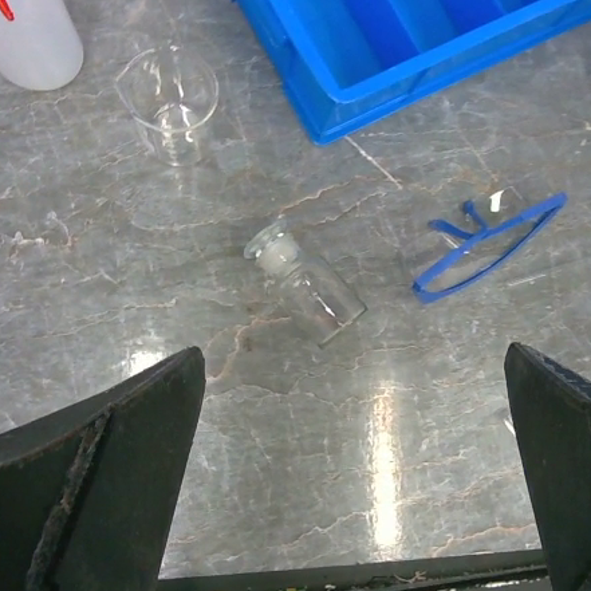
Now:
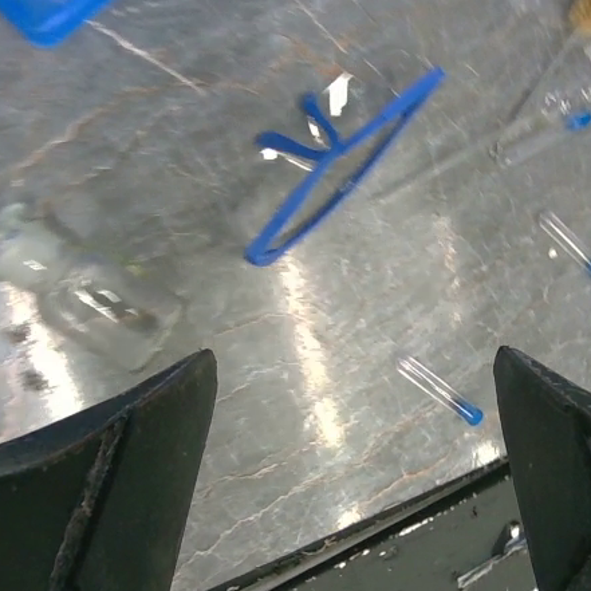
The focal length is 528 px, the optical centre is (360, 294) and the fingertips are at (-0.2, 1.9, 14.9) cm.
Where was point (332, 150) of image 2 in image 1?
[480, 233]
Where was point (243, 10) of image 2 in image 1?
[436, 145]
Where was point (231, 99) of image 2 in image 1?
[417, 195]
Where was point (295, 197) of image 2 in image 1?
[448, 259]
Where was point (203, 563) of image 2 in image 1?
[317, 539]
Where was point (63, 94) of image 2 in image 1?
[320, 172]
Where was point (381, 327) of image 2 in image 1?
[496, 383]
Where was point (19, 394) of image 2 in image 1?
[238, 350]
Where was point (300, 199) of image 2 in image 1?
[452, 262]
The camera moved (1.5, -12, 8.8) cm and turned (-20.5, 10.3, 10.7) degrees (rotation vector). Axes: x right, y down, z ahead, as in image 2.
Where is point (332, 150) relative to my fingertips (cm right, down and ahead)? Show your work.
Same point in image 1: (480, 233)
Lens distortion: small
Without the rotation = (480, 233) rotated by (20.5, -10.3, -10.7) degrees = (358, 13)
Shift in y = 13 - 150 = -137 px
Pixels from centre = 13 - 294 = -281 px
Depth = (focal length * move down - pixels from centre * move ahead) / shift = (528 * (-12) - (-281) * 8.8) / (-137) = (-6336 - (-2472.8)) / (-137) = -3863.2 / (-137) = 28.2 cm
Right of the camera = (x - centre x) * depth / focal length = (332 - 360) * 28.2 / 528 = -1.5 cm
Down from the camera = (y - centre y) * depth / focal length = (150 - 294) * 28.2 / 528 = -7.7 cm
From the fingertips = (right, down, depth) - fingertips = (-1.5, -7.7, 28.2) - (-0.2, 1.9, 14.9) = (-1.3, -9.6, 13.3) cm
If I closed now, would that point be between the fingertips? no
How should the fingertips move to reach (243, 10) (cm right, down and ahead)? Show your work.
Same point in image 1: (436, 145)
Lens distortion: small
Without the rotation = (436, 145) rotated by (20.5, -10.3, -10.7) degrees = (291, -96)
Shift in y = -96 - 10 = -106 px
Pixels from centre = -96 - 294 = -390 px
Depth = (focal length * move down - pixels from centre * move ahead) / shift = (528 * (-12) - (-390) * 8.8) / (-106) = (-6336 - (-3432)) / (-106) = -2904 / (-106) = 27.4 cm
Right of the camera ~ -6.2 cm
Down from the camera ~ -14.9 cm
From the fingertips = (right, down, depth) - fingertips = (-6.2, -14.9, 27.4) - (-0.2, 1.9, 14.9) = (-6.0, -16.8, 12.5) cm
If I closed now, would that point be between the fingertips? no
